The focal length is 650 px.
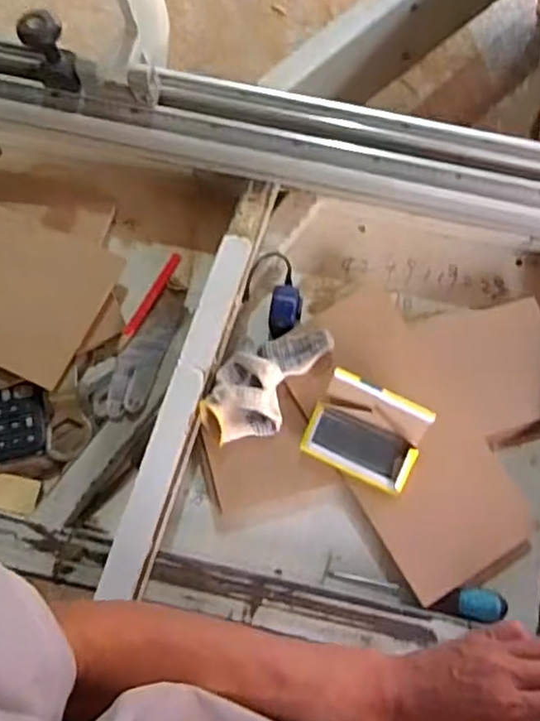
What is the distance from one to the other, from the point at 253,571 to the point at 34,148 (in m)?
0.651

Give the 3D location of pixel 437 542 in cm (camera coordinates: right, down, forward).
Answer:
(20.0, 21.5, 76.7)

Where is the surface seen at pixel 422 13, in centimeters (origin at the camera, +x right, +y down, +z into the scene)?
(34.0, -76.8, 138.8)

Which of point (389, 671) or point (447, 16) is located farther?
point (447, 16)

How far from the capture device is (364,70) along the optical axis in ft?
4.535

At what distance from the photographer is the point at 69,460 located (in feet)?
2.689

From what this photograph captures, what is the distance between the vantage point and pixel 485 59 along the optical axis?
182.0cm

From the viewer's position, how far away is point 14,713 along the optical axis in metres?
0.300

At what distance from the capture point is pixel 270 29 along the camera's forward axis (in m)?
1.854

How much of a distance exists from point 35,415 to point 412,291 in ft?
1.692

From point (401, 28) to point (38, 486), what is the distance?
46.41 inches

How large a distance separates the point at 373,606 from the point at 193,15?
69.12 inches

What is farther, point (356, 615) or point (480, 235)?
point (480, 235)

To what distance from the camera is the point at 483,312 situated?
82.1cm

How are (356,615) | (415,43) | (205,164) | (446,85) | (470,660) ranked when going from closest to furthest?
(470,660) < (356,615) < (205,164) < (415,43) < (446,85)

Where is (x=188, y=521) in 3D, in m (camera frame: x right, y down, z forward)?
(-0.100, 0.199, 0.820)

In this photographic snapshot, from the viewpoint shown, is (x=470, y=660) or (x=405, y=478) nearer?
(x=470, y=660)

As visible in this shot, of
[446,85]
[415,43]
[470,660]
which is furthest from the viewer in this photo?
[446,85]

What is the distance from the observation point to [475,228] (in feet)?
2.817

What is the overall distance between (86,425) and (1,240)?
272 mm

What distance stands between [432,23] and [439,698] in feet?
4.811

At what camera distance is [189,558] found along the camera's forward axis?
792mm

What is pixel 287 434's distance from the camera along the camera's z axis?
79.3 centimetres
